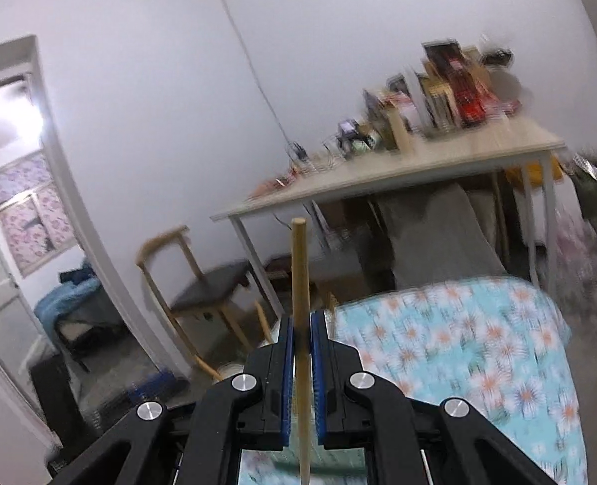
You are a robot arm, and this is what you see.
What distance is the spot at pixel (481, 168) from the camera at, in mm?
630

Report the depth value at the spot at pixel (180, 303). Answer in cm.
132.5

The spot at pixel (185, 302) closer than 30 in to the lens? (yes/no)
no

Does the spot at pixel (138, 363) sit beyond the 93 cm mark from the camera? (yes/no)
yes

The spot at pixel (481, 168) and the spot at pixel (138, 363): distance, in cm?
213.4

